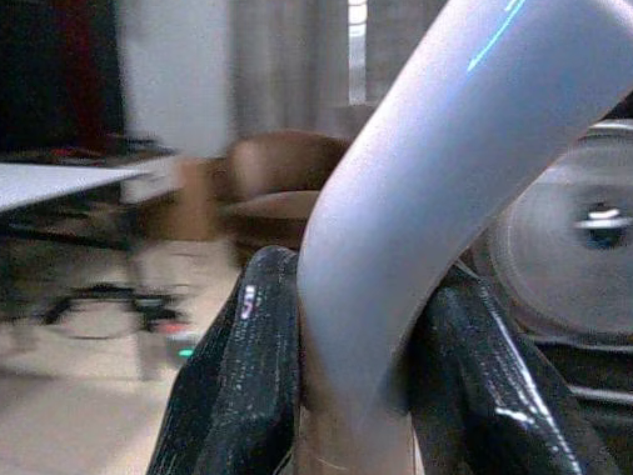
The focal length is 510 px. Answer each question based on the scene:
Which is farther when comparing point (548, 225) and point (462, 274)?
point (548, 225)

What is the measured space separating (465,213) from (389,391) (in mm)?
30

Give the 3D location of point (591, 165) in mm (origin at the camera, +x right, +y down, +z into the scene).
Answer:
(508, -133, 940)

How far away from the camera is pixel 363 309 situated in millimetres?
70

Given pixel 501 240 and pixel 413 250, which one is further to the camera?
pixel 501 240

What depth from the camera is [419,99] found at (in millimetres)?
64

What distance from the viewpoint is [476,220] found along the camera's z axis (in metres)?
0.066

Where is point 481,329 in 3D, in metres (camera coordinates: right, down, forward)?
(0.021, 0.012, 0.066)

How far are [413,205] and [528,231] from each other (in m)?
0.986

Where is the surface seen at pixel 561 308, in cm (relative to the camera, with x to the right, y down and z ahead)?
(45.4, 13.1, 95.1)

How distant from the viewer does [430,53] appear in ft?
0.213

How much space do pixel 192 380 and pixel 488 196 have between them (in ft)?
0.141

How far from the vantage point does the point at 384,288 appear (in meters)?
0.068

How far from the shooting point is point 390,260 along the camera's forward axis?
0.067 m

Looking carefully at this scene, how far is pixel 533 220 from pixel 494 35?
989mm

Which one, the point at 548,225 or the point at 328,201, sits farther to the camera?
the point at 548,225

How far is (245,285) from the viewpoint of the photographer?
0.074 meters

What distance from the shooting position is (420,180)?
64mm

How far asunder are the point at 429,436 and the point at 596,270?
3.271ft

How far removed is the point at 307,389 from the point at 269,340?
0.062 feet

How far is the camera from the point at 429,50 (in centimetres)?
6.5
